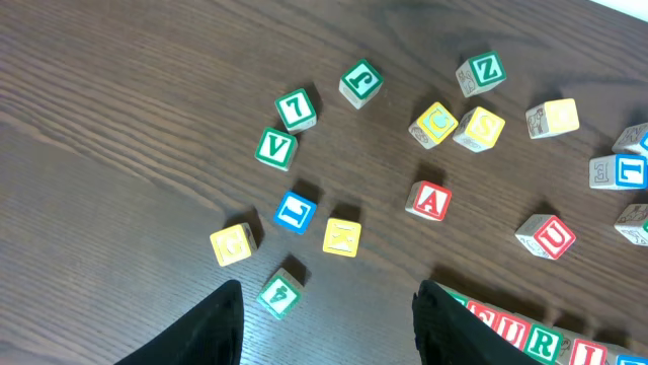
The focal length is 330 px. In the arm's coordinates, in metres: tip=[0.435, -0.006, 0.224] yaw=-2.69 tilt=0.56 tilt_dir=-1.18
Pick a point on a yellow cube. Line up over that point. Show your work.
Yellow cube: at (342, 229)
Where the gripper would land: (315, 240)
Gap right in the picture ≈ 0.024 m
Gap up in the picture ≈ 0.013 m
Picture right, in the arm's axes = (cos(yaw), sin(yaw)) = (cos(-2.69), sin(-2.69)) = (-0.900, -0.436)
Picture up, in the arm's axes = (-sin(yaw), cos(yaw)) = (0.436, -0.900)
Move = gap right * picture right + gap up * picture up = 0.024 * (-0.900, -0.436) + 0.013 * (0.436, -0.900) = (-0.016, -0.022) m
Target = tip + move = (0.435, -0.006) + (-0.016, -0.022) = (0.419, -0.028) m
Distance to move = sqrt((-0.016)^2 + (-0.022)^2) = 0.027 m
Already lined up (within 0.02 m)? 0.027 >= 0.02, so no
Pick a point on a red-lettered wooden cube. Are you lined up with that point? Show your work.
Red-lettered wooden cube: at (428, 201)
Where the gripper would land: (315, 240)
Gap right in the picture ≈ 0.102 m
Gap up in the picture ≈ 0.039 m
Picture right, in the arm's axes = (cos(yaw), sin(yaw)) = (cos(-2.69), sin(-2.69)) = (-0.900, -0.436)
Picture up, in the arm's axes = (-sin(yaw), cos(yaw)) = (0.436, -0.900)
Move = gap right * picture right + gap up * picture up = 0.102 * (-0.900, -0.436) + 0.039 * (0.436, -0.900) = (-0.075, -0.080) m
Target = tip + move = (0.435, -0.006) + (-0.075, -0.080) = (0.360, -0.086) m
Distance to move = sqrt((-0.075)^2 + (-0.080)^2) = 0.110 m
Lined up (within 0.02 m)? 0.110 >= 0.02, so no
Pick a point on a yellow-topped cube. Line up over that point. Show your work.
Yellow-topped cube: at (435, 125)
Where the gripper would land: (315, 240)
Gap right in the picture ≈ 0.110 m
Gap up in the picture ≈ 0.109 m
Picture right, in the arm's axes = (cos(yaw), sin(yaw)) = (cos(-2.69), sin(-2.69)) = (-0.900, -0.436)
Picture up, in the arm's axes = (-sin(yaw), cos(yaw)) = (0.436, -0.900)
Move = gap right * picture right + gap up * picture up = 0.110 * (-0.900, -0.436) + 0.109 * (0.436, -0.900) = (-0.051, -0.146) m
Target = tip + move = (0.435, -0.006) + (-0.051, -0.146) = (0.384, -0.152) m
Distance to move = sqrt((-0.051)^2 + (-0.146)^2) = 0.155 m
Already lined up (within 0.02 m)? 0.155 >= 0.02, so no
